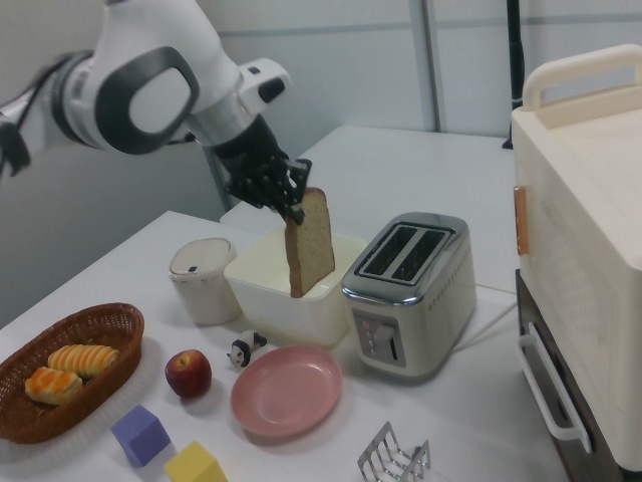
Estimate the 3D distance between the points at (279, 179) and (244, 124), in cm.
10.2
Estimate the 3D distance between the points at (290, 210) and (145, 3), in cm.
32.3
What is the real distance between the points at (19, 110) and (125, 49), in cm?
13.9
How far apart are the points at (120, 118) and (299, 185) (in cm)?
25.2
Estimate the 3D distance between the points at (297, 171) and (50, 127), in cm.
28.2
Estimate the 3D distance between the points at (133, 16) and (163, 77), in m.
0.06
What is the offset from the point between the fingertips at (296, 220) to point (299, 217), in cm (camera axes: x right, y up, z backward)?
0.5, 0.3, 1.8
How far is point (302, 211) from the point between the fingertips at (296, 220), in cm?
2.1
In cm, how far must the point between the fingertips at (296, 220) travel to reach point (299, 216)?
2.1
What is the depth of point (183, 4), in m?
0.61
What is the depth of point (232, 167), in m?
0.73
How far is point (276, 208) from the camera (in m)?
0.81
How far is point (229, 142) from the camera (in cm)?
71.3
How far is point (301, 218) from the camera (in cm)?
82.6
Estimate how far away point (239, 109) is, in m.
0.68
